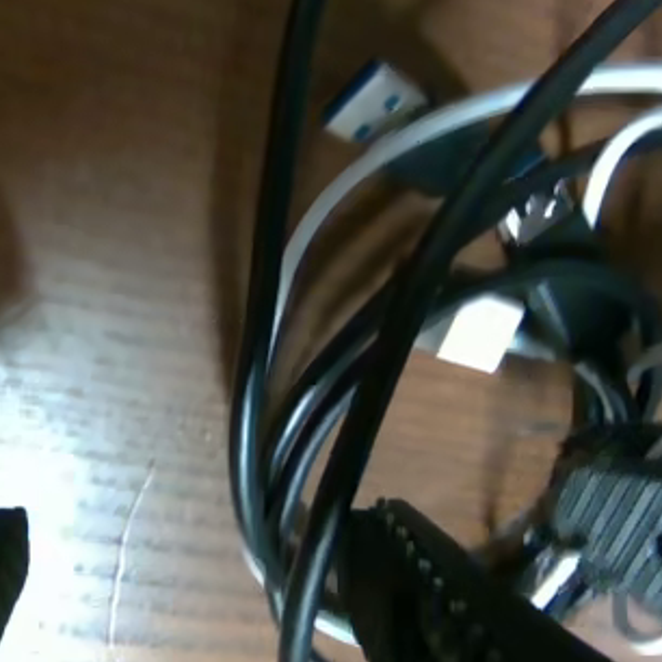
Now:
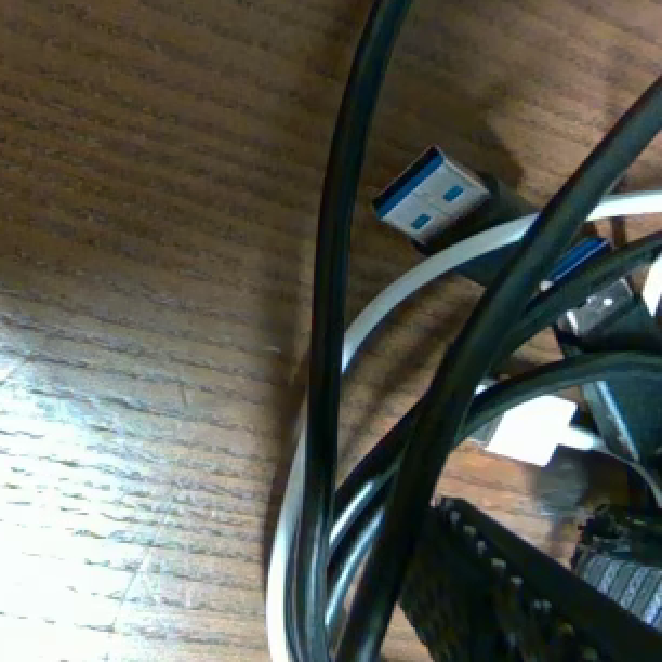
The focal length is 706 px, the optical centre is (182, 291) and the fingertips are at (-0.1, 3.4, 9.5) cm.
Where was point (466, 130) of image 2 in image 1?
[402, 32]
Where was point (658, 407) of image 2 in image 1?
[597, 312]
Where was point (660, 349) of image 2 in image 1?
[600, 253]
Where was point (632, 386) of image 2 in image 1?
[571, 290]
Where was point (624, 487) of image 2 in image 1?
[571, 394]
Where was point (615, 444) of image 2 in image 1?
[559, 349]
